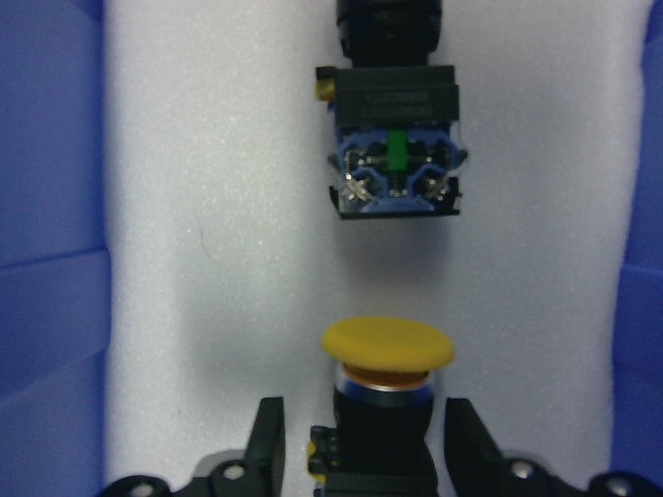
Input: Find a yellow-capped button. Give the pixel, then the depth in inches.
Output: column 385, row 389, 5.2 in
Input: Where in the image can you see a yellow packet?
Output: This photo doesn't show any yellow packet.
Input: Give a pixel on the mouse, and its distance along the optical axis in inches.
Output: I don't see any mouse in this image.
